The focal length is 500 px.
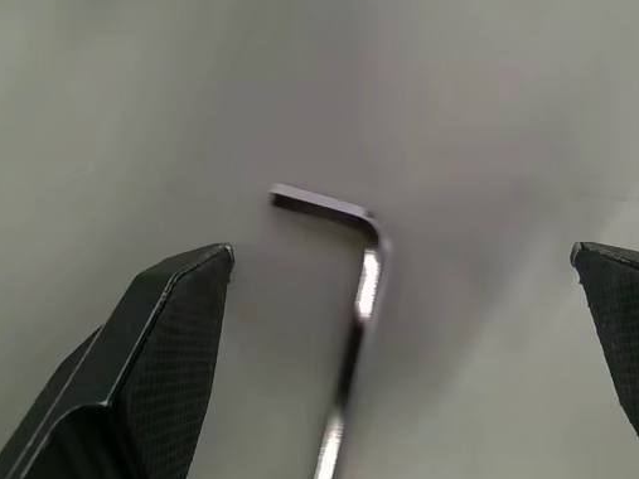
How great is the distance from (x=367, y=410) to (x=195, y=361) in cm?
4.4

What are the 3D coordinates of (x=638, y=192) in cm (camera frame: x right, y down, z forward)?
(8.0, -1.2, 12.1)

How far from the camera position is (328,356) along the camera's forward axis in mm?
108

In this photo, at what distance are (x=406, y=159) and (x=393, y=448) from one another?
64 mm

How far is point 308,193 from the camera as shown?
112 millimetres

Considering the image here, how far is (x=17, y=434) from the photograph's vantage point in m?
0.06

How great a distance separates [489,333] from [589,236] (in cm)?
3.5

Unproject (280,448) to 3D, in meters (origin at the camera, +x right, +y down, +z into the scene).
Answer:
(-0.008, 0.043, 0.104)

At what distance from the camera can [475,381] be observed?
0.369ft

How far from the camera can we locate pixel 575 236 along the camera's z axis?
118mm

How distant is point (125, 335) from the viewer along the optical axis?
0.07 metres

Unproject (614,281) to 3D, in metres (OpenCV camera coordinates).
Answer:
(0.052, 0.007, 0.086)

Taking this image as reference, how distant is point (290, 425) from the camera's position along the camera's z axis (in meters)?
0.10

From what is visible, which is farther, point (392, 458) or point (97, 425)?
point (392, 458)

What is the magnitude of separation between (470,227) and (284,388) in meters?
0.06

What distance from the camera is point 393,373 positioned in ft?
0.36

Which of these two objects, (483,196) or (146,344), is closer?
(146,344)

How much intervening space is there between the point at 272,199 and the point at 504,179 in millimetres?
55

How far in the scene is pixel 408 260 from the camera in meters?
0.11

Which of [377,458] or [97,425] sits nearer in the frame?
[97,425]
